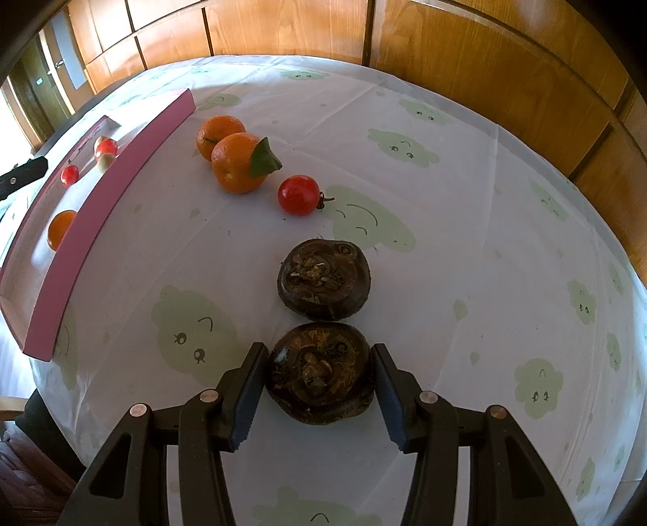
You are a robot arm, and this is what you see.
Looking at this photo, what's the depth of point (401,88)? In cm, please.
approx. 24.2cm

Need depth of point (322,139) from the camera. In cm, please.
approx. 18.6cm

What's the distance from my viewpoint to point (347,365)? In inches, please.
approx. 3.8in

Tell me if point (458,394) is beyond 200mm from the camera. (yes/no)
no

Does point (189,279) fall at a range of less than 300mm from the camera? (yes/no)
yes

